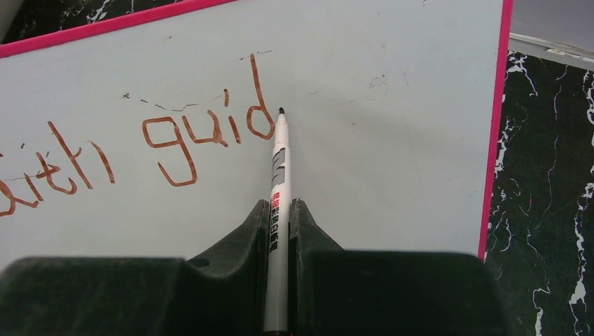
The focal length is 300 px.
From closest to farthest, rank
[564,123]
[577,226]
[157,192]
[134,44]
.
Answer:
[134,44]
[157,192]
[577,226]
[564,123]

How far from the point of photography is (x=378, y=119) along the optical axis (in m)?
0.20

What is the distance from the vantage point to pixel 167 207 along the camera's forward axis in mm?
216

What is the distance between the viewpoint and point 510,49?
0.42 m

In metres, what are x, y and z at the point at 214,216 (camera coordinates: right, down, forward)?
(-0.061, 0.033, 0.222)

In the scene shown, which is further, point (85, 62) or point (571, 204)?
point (571, 204)

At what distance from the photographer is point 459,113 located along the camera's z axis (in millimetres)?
203

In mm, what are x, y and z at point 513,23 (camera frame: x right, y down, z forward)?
(310, -212, 431)

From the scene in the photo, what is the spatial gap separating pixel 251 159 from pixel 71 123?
0.364 ft

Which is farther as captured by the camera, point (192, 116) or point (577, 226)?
point (577, 226)

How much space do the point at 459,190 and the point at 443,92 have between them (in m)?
0.08

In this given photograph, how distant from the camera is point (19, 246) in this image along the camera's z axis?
223mm

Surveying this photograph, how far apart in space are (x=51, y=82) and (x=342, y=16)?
0.558 feet

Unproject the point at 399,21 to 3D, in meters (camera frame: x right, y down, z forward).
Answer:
(0.058, -0.086, 0.173)

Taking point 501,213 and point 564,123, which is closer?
point 501,213

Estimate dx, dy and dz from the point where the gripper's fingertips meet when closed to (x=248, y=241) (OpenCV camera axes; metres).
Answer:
(-0.007, 0.003, -0.059)

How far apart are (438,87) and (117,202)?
0.23 m

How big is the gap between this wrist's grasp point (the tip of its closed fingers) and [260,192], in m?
0.07

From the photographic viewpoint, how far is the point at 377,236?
0.25 m

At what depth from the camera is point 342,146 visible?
0.21 metres

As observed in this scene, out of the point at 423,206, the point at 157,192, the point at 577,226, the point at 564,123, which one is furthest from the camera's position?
the point at 564,123

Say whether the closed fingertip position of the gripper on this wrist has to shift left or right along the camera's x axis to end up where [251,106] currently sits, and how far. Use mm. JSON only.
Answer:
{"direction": "left", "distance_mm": 21}

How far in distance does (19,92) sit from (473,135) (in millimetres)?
287

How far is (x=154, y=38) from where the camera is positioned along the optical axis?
0.17 metres

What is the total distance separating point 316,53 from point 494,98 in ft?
0.40

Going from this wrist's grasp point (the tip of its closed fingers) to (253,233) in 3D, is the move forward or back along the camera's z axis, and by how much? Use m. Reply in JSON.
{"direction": "back", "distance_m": 0.052}

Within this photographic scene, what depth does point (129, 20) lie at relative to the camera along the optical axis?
0.16m
